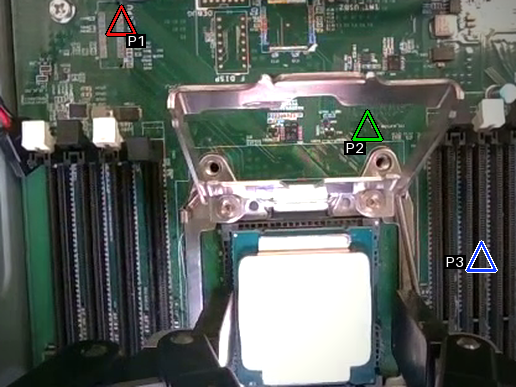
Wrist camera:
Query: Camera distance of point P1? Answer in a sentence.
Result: Point P1 lies at roughly 157 mm from the camera.
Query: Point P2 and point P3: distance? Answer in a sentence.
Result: The distance of point P2 from point P3 is about 58 mm.
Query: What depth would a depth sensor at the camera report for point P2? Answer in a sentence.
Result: From the lens, point P2 is about 160 mm away.
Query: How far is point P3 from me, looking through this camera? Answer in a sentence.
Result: Point P3 lies at roughly 162 mm from the camera.
